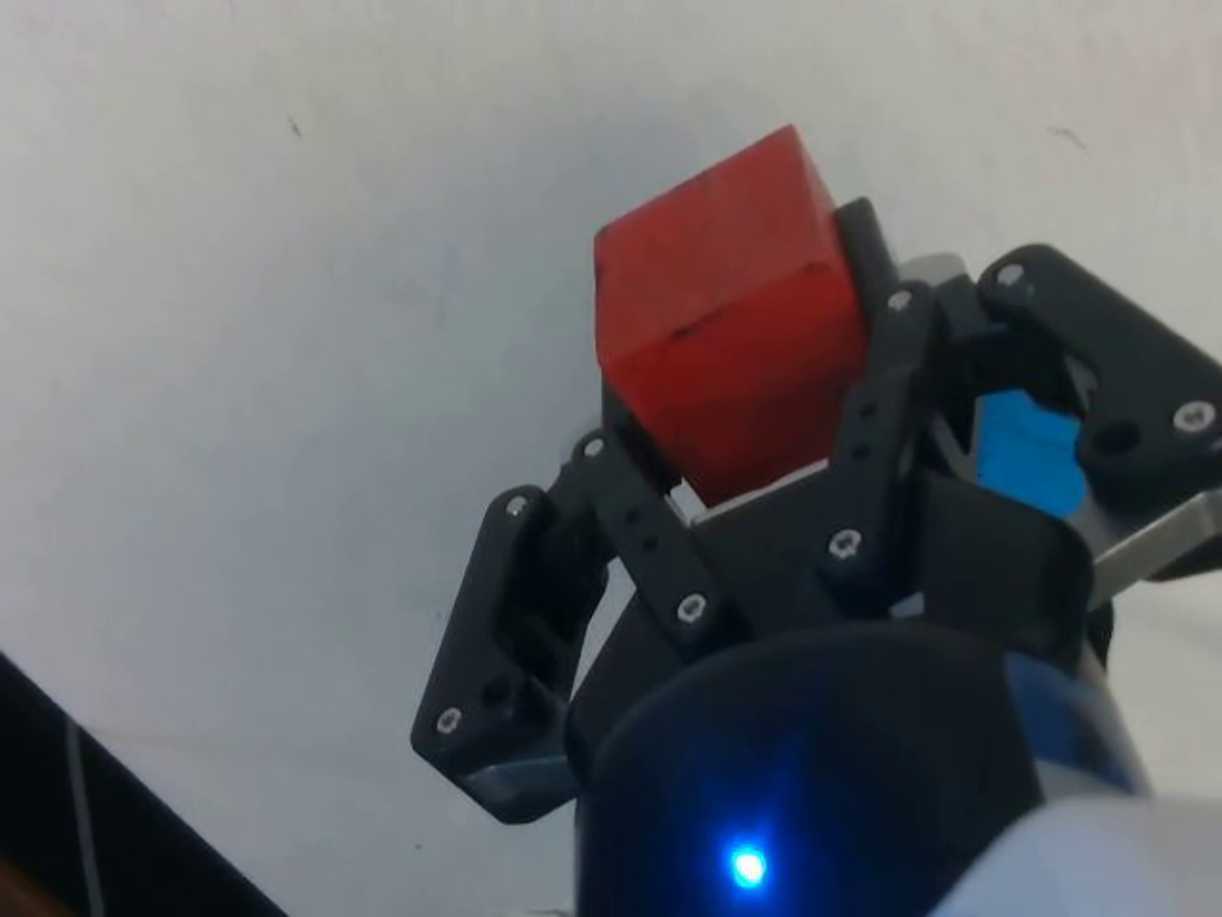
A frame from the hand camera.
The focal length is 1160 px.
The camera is 37.0 centimetres above the table.
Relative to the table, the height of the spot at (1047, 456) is 5.0 centimetres.
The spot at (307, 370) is 0.0 centimetres above the table.
